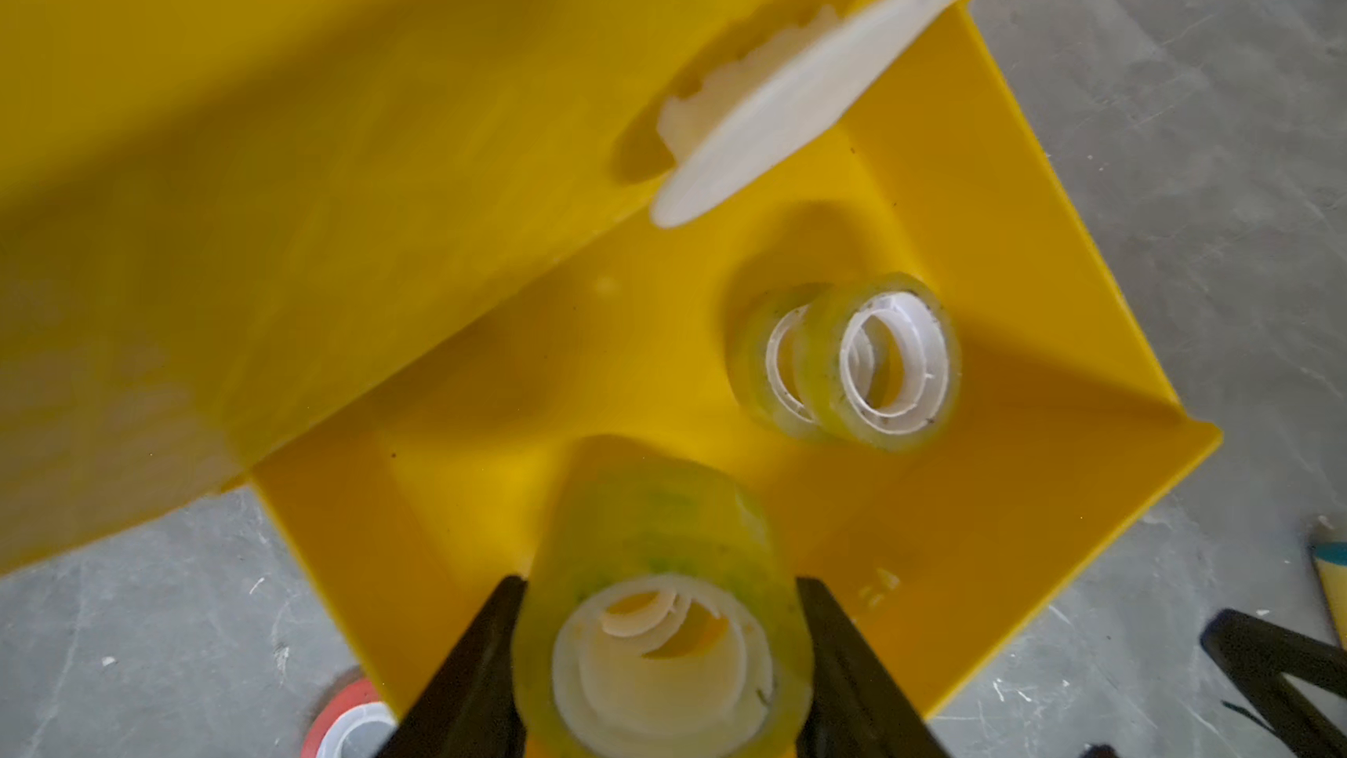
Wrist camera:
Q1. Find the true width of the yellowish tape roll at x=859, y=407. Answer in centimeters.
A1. 5.0cm

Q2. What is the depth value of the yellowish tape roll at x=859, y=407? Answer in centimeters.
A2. 15.1cm

